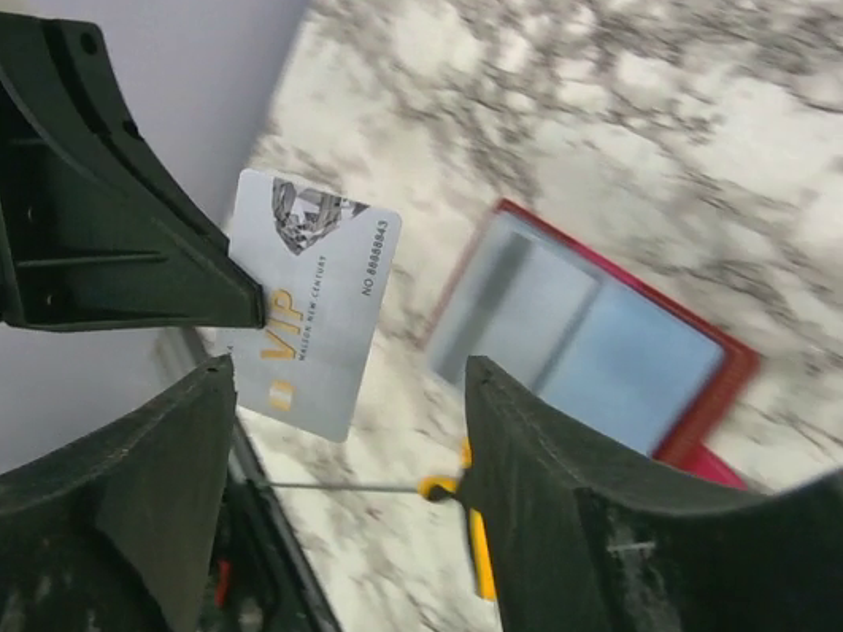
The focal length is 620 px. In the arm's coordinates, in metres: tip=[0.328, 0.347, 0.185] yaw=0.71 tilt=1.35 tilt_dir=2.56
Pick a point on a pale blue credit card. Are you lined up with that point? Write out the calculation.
Pale blue credit card: pixel (319, 248)
Spot straight below the gripper: (670, 421)
Gap right in the image ≈ -0.030 m
Gap up in the image ≈ 0.046 m
Image right, in the arm's axes = (cos(yaw), sin(yaw)) = (cos(0.71), sin(0.71)) = (0.758, 0.652)
Image up, in the arm's axes = (-sin(yaw), cos(yaw)) = (-0.652, 0.758)
Move = gap right * image right + gap up * image up = -0.030 * (0.758, 0.652) + 0.046 * (-0.652, 0.758) = (-0.053, 0.015) m
New position = tip + move = (0.328, 0.347) + (-0.053, 0.015) = (0.275, 0.362) m
Distance to move = sqrt((-0.053)^2 + 0.015^2) = 0.055 m
Lined up (within 0.02 m)? 0.055 >= 0.02, so no
